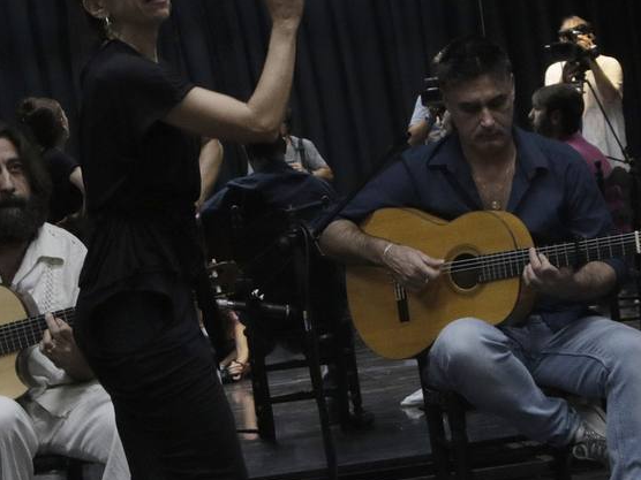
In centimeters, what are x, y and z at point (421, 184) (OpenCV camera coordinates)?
(27, -15, 480)

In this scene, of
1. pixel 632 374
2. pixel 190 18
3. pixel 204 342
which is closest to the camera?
pixel 204 342

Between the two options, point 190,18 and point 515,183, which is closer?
point 515,183

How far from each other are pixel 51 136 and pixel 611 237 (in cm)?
212

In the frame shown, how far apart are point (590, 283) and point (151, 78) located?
5.62 feet

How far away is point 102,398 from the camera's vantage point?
4.37 m

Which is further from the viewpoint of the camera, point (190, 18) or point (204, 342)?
point (190, 18)

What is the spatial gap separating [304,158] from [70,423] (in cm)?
208

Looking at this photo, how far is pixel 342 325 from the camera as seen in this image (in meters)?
5.99

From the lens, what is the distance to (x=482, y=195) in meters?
4.80

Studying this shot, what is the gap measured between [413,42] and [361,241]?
5.69ft

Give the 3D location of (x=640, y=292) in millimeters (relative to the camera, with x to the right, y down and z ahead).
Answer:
(1025, 171, 5853)

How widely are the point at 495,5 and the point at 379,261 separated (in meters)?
1.95

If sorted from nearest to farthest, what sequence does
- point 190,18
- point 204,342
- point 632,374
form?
point 204,342
point 632,374
point 190,18

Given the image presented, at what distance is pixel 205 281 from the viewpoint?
3529 millimetres

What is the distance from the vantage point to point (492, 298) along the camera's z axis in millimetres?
4654

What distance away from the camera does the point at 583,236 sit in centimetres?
469

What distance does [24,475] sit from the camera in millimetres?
4262

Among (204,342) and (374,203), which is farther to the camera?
(374,203)

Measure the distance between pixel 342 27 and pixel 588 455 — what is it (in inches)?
85.7

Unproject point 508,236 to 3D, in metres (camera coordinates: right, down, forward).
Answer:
(0.48, -0.01, 4.65)

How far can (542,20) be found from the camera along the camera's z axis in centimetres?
641

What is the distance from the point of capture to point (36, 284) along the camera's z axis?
4569mm
